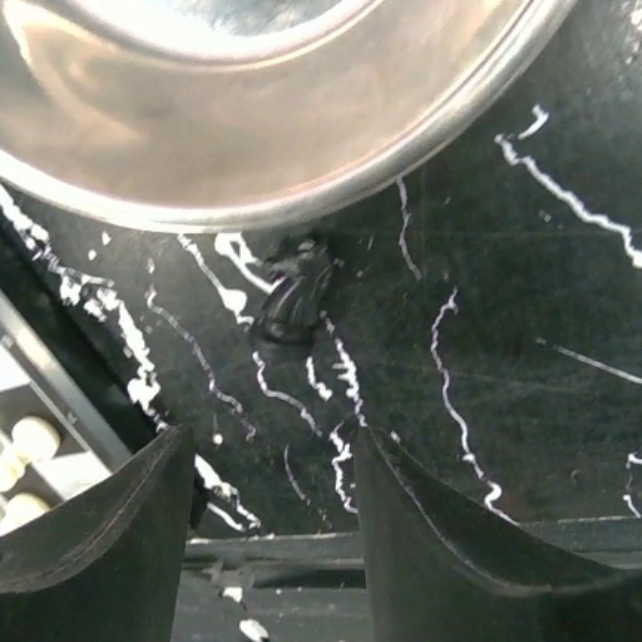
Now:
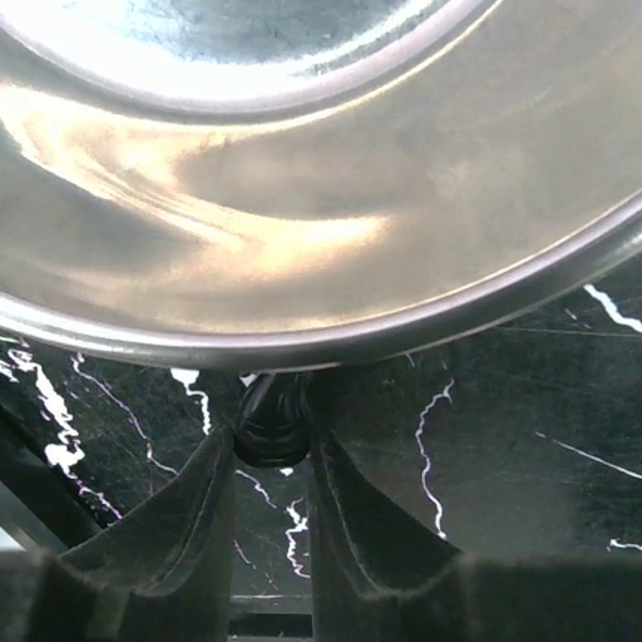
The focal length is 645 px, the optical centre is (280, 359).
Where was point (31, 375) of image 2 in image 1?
[115, 313]
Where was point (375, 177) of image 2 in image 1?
[344, 85]
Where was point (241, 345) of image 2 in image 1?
[244, 209]
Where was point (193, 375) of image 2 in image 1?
[242, 302]
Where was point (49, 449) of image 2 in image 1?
[131, 385]
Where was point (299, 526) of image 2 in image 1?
[343, 454]
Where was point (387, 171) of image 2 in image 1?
[352, 79]
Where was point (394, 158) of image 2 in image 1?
[358, 69]
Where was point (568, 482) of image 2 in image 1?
[575, 391]
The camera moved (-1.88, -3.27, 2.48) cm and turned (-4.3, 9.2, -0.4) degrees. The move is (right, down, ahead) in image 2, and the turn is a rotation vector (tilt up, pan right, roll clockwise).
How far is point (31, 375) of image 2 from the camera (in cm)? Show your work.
In image 1: (115, 313)
Lens distortion: small
Corrected for the turn = (115, 313) rotated by (4.3, -9.2, 0.4) degrees = (-3, 258)
Parallax in y = 258 - 375 = -117 px
Pixels from centre = 258 - 359 = -101 px
Depth = (focal length * move down - pixels from centre * move ahead) / parallax = (645 * (-3.27) - (-101) * 2.48) / (-117) = (-2109.15 - (-250.48)) / (-117) = -1858.67 / (-117) = 15.9 cm
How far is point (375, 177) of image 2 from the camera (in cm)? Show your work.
In image 1: (344, 85)
Lens distortion: small
Corrected for the turn = (344, 85) rotated by (4.3, -9.2, 0.4) degrees = (243, 27)
Parallax in y = 27 - 177 = -150 px
Pixels from centre = 27 - 359 = -332 px
Depth = (focal length * move down - pixels from centre * move ahead) / parallax = (645 * (-3.27) - (-332) * 2.48) / (-150) = (-2109.15 - (-823.36)) / (-150) = -1285.79 / (-150) = 8.6 cm
